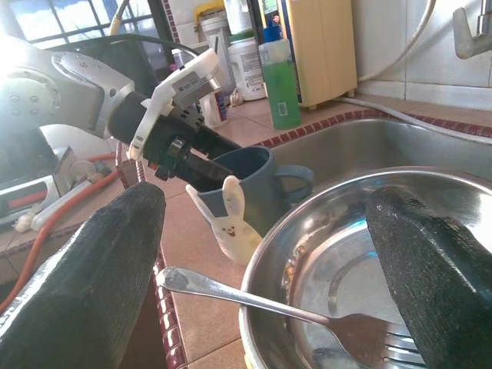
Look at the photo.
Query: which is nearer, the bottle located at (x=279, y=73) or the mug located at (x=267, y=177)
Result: That's the mug.
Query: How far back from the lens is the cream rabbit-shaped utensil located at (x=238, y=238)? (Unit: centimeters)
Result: 26.6 centimeters, roughly.
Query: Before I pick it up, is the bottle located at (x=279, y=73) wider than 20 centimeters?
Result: No
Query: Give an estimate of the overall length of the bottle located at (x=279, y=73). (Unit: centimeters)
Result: It's about 19.7 centimeters long.
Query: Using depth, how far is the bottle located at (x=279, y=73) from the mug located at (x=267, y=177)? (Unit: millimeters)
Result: 414 millimeters or so.
